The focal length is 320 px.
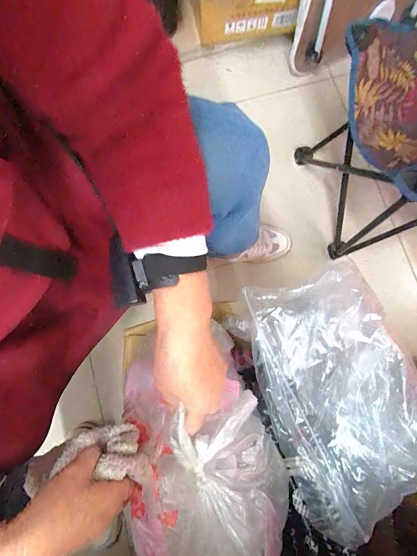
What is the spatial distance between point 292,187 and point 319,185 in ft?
0.246

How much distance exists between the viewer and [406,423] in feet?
1.267

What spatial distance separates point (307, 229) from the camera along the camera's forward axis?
828 mm

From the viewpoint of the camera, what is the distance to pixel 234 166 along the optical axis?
14.71 inches

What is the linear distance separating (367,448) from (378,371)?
0.312 ft

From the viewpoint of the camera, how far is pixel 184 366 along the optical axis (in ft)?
0.953

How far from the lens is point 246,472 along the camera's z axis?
357 millimetres

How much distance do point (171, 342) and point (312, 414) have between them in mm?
241

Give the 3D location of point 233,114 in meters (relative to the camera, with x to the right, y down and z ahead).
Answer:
(0.025, -0.166, 0.334)

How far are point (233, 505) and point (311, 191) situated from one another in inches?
28.84

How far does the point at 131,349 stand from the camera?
480 millimetres

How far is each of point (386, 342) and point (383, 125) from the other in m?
0.392

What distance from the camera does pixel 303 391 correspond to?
0.426 m

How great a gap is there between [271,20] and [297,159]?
1.158ft

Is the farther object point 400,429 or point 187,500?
point 400,429

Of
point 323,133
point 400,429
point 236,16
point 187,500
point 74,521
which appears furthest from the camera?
point 323,133

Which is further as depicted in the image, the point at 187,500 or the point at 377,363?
the point at 377,363

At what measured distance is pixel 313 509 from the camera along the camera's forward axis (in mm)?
408

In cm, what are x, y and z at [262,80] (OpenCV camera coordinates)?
(15.0, -54.7, 91.3)

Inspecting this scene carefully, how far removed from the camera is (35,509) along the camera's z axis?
0.844 ft

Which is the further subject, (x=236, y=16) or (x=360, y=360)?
(x=236, y=16)

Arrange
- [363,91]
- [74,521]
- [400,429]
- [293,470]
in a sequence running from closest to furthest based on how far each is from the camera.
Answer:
[74,521] < [400,429] < [293,470] < [363,91]

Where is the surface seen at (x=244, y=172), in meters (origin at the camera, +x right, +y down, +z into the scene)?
(0.041, -0.122, 0.375)
